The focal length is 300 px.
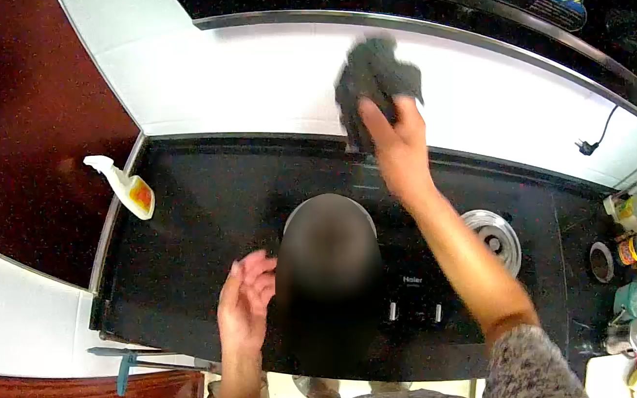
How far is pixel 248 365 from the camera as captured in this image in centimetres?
33.2

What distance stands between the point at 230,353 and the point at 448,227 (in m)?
0.305

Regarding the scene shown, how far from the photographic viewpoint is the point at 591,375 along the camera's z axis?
1.528 ft

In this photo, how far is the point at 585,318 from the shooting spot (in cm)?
57.0

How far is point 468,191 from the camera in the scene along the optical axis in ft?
2.714

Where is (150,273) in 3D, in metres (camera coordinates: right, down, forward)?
(-0.471, 0.187, 0.713)

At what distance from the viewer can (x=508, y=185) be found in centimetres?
78.1

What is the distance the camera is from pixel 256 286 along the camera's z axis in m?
0.415

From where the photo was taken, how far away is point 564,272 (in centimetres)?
65.3

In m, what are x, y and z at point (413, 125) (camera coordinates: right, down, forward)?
(0.092, -0.075, 0.281)

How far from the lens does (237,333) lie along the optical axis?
0.336 m

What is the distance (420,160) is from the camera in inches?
11.53

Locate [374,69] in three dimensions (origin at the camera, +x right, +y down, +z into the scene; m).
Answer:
(0.054, -0.137, 0.288)
